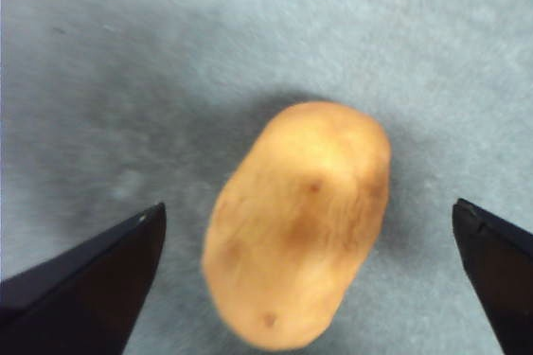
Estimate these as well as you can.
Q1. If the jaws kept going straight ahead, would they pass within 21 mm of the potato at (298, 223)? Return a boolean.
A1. True

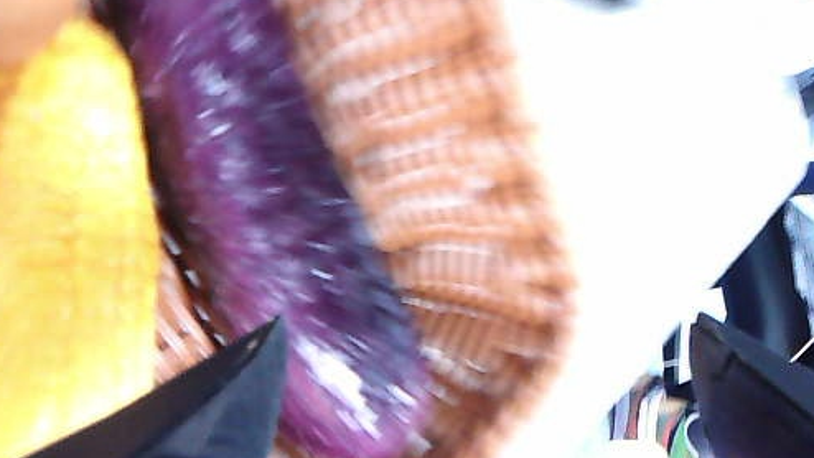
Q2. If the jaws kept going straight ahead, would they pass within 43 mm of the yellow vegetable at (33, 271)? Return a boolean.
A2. False

